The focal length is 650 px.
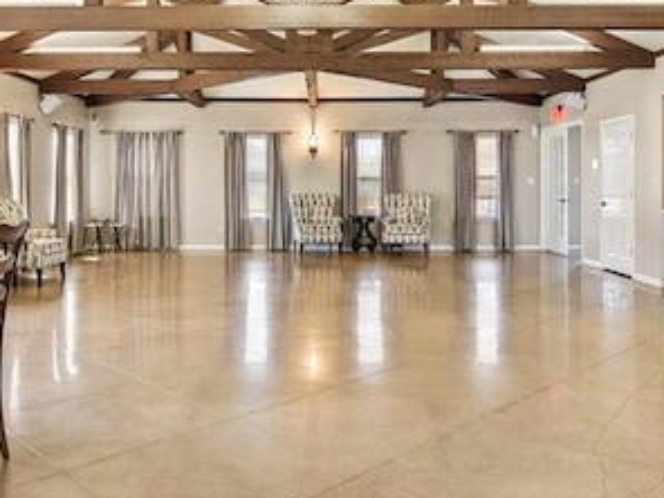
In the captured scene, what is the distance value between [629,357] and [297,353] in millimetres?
2302

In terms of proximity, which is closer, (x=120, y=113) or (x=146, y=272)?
(x=146, y=272)

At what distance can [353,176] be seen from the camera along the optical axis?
435 inches

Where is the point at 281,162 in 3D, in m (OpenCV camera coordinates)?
(-0.87, -1.52, 11.08)

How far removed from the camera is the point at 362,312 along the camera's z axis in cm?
612

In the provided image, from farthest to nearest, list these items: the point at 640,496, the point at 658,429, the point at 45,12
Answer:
the point at 45,12 > the point at 658,429 > the point at 640,496

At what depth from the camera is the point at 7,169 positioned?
838 cm

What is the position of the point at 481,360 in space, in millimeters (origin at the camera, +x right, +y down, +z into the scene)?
(1009, 726, 4583)

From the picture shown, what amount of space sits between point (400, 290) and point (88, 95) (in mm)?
6431

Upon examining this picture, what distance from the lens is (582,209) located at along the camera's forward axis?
390 inches

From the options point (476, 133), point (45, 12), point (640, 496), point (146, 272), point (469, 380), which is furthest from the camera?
point (476, 133)

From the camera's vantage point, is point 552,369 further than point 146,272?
No

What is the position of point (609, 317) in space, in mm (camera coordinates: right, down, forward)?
(2480, 577, 6020)

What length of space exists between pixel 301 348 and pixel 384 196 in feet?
21.0

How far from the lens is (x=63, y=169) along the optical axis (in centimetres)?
1006

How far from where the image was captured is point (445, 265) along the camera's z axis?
30.9 ft

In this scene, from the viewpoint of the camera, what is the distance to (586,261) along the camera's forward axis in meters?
9.59

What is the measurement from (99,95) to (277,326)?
697 cm

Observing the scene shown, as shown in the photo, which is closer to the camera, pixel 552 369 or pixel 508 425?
pixel 508 425

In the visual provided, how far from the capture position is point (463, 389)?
3959mm

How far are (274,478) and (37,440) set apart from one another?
1.21 m

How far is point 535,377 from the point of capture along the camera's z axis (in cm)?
419

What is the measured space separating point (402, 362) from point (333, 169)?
23.0ft
